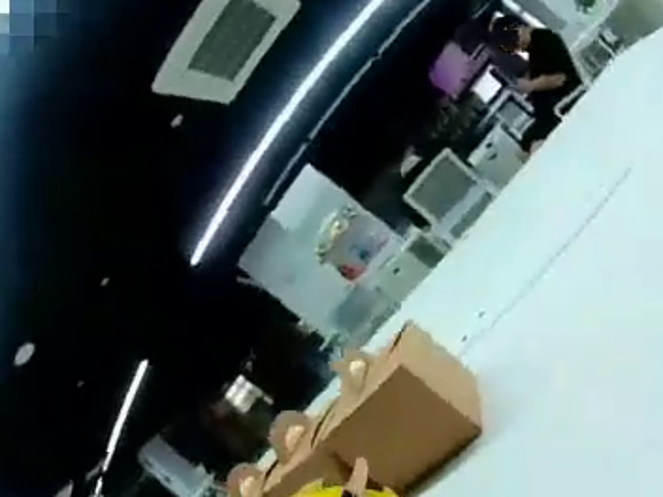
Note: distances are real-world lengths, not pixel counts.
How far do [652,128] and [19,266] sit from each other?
2829 mm

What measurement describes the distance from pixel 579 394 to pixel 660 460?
84mm

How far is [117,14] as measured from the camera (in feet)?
4.798

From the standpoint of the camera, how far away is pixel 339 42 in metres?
3.524

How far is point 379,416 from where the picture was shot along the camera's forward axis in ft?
0.860

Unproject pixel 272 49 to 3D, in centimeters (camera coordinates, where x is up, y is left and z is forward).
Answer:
(156.4, 46.9, 280.8)

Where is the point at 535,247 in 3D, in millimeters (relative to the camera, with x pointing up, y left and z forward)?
(7, -241, 428)

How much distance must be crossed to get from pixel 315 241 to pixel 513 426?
4089mm

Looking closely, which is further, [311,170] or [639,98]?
[311,170]

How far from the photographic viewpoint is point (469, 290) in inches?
21.71

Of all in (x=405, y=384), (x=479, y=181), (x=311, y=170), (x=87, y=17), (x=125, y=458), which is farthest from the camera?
(x=125, y=458)

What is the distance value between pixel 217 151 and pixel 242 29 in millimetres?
1235

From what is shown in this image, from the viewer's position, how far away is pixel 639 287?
195 millimetres

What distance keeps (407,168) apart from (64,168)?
2.219 metres

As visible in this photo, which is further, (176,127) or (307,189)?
(307,189)

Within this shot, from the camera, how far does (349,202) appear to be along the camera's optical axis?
4.184 meters

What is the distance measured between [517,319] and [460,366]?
0.246 feet

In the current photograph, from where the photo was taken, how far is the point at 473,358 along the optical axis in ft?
1.193

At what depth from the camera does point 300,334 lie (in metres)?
5.195

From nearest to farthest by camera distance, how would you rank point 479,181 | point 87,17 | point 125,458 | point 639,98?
1. point 639,98
2. point 87,17
3. point 479,181
4. point 125,458

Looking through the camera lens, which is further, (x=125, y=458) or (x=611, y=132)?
(x=125, y=458)

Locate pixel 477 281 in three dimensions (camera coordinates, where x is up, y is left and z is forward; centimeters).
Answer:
(-4.5, -21.3, 55.2)

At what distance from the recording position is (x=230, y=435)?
4943 millimetres
